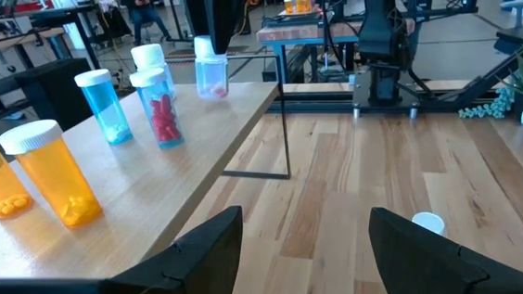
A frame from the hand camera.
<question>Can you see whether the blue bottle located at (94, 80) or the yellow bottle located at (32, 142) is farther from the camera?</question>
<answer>the blue bottle</answer>
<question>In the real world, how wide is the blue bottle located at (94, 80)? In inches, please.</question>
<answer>roughly 0.9 in</answer>
